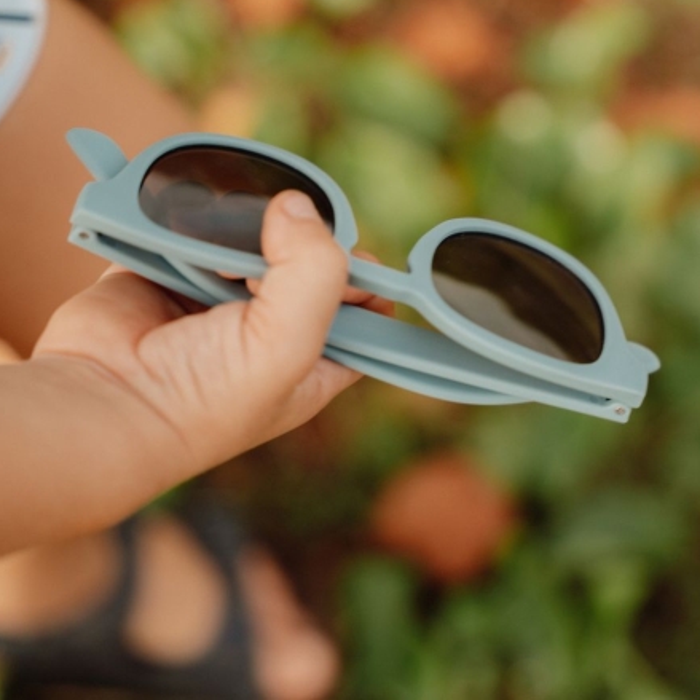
The real-world distance between the dark tinted lens @ column 220, row 195 and the nose bridge of sunglasses @ column 381, row 281 is approximately 3.7 centimeters.
The actual length of the sunglasses @ column 445, row 278 is close to 12.3 centimeters.
Measured from the camera, the dark tinted lens @ column 220, row 195 is 31.4 centimeters away.
